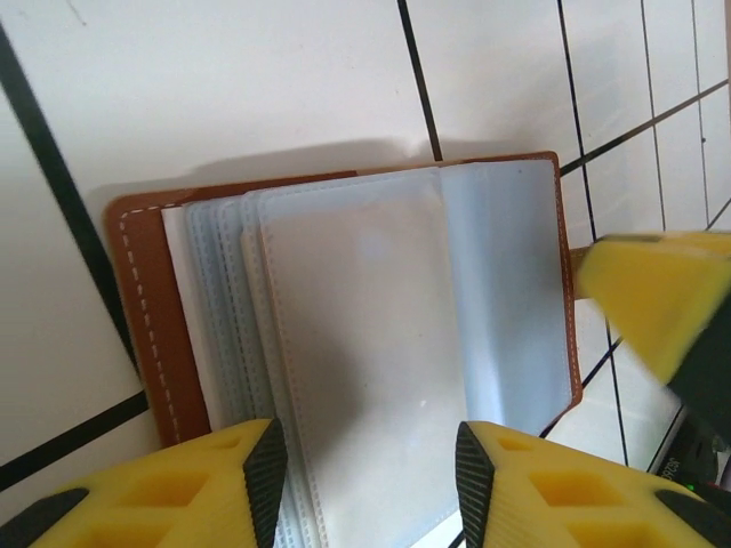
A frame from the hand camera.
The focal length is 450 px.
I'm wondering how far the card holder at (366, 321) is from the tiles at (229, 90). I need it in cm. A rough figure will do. Around 6 cm.
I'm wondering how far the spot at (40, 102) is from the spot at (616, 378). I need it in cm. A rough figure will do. Around 26 cm.
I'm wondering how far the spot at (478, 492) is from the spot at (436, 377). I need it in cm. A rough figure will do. Around 4 cm.
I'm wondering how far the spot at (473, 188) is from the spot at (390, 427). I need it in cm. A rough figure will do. Around 7 cm.
